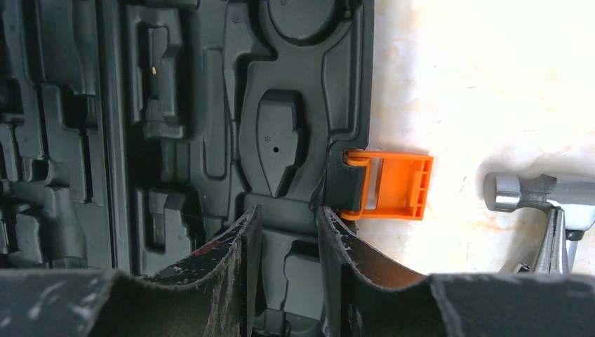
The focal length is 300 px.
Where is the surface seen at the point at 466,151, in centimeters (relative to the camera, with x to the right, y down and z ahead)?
(9.0, -1.0, 16.1)

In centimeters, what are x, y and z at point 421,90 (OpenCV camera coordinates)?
(6.6, -4.2, 16.1)

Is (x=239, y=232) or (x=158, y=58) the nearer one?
(x=239, y=232)

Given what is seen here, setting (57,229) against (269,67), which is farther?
(57,229)

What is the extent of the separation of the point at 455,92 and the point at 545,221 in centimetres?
8.3

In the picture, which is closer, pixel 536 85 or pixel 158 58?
pixel 536 85

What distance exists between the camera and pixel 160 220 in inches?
7.87

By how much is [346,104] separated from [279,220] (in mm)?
80

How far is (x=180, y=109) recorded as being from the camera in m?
0.177

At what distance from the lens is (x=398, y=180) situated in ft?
0.541

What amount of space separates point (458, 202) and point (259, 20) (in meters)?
0.149

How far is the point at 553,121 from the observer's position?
148 mm

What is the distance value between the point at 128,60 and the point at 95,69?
32mm

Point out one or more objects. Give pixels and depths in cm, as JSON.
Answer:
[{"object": "open black case", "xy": [210, 105], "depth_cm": 17.9}]

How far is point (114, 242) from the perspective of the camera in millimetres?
213

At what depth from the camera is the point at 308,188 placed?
0.571ft

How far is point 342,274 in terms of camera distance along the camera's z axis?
0.076 meters

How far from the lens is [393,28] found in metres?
0.159
